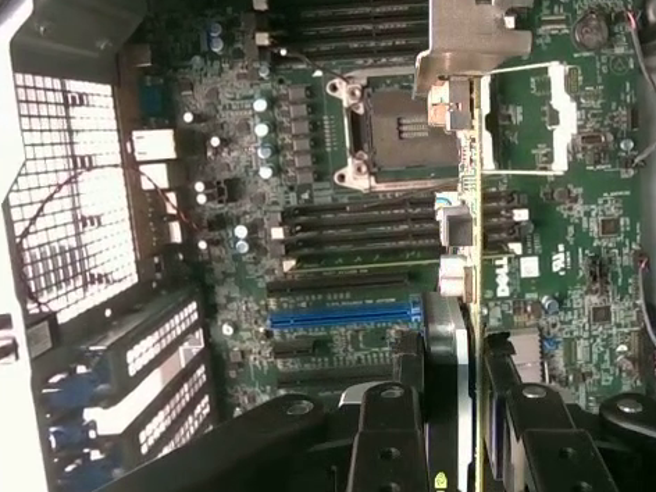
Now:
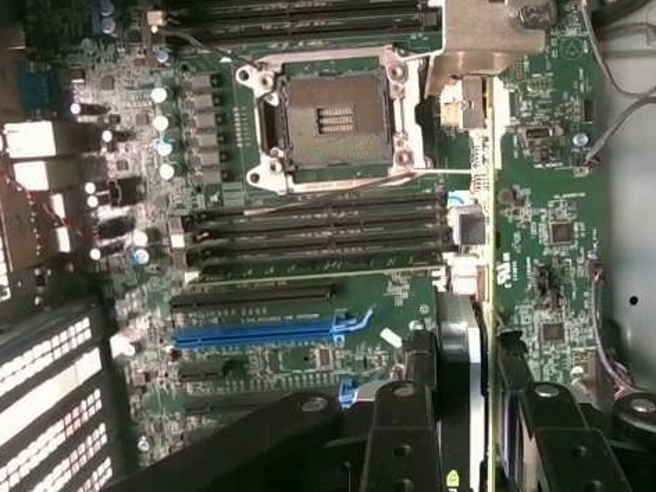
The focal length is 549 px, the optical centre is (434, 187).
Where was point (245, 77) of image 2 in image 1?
[334, 89]
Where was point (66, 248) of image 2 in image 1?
[178, 239]
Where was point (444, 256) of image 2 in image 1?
[510, 246]
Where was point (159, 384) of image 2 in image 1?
[252, 360]
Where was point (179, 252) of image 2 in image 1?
[277, 243]
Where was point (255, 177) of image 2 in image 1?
[341, 177]
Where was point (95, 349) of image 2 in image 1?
[199, 329]
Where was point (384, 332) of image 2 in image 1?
hidden
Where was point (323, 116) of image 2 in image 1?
[402, 123]
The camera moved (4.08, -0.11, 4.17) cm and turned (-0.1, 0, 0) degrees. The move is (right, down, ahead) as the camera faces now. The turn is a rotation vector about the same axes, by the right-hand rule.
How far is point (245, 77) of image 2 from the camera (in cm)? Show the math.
In image 1: (334, 89)
Lens distortion: small
With the camera's turn undone = (334, 89) rotated by (0.1, 0, 0) degrees = (334, 88)
Parallax in x = 334 − 245 = 89 px
Pixels from centre = 334 − 434 = -100 px
Depth = (focal length × move right − pixels from centre × move ahead) / parallax = (549 × 4.08 − (-100) × 4.17) / 89 = (2239.92 − (-417)) / 89 = 2656.92 / 89 = 29.9 cm
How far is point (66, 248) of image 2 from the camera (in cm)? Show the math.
In image 1: (178, 239)
Lens distortion: small
With the camera's turn undone = (178, 239) rotated by (0.1, 0, 0) degrees = (178, 238)
Parallax in x = 178 − 66 = 112 px
Pixels from centre = 178 − 434 = -256 px
Depth = (focal length × move right − pixels from centre × move ahead) / parallax = (549 × 4.08 − (-256) × 4.17) / 112 = (2239.92 − (-1067.52)) / 112 = 3307.44 / 112 = 29.5 cm
